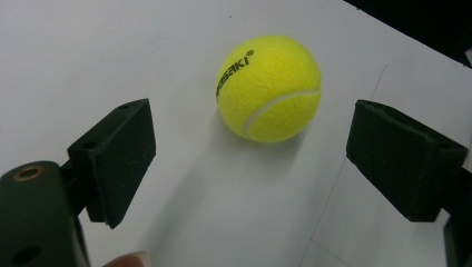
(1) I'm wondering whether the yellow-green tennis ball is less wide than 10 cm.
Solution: Yes
